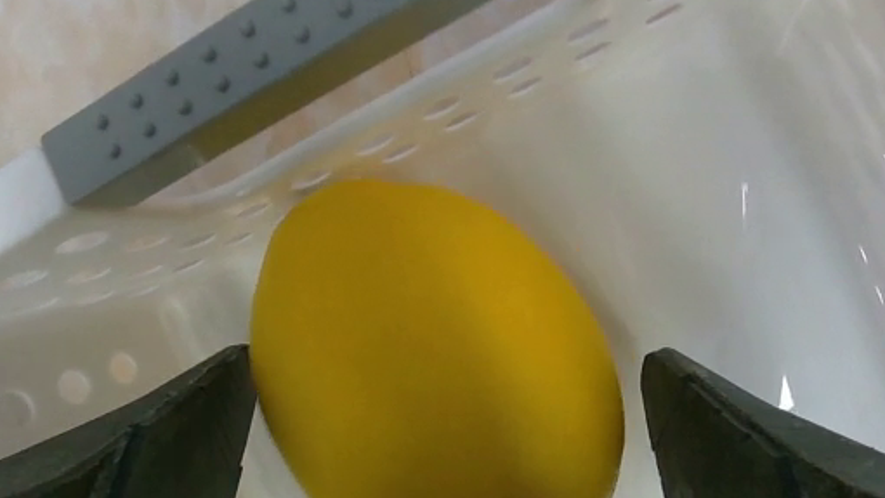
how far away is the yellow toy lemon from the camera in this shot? About 125 millimeters.
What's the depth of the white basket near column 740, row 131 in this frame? About 146 millimeters.
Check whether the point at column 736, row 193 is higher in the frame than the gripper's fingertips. Yes.
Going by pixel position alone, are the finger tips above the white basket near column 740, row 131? No.
